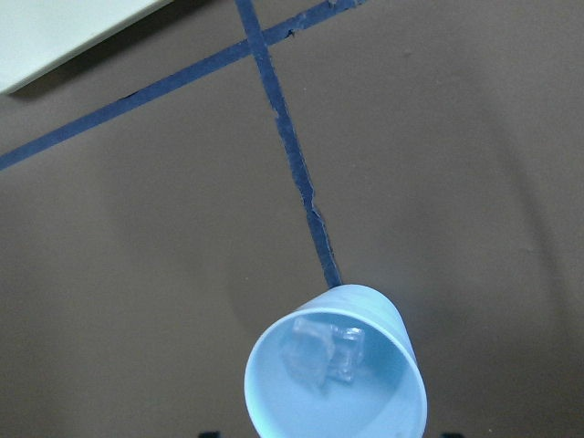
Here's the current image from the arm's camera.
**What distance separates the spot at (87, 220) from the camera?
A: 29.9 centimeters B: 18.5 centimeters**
A

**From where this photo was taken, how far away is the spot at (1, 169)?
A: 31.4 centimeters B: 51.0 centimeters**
A

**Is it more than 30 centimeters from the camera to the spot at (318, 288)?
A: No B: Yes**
A

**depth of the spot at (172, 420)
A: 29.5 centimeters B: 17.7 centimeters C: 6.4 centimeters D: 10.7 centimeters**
A

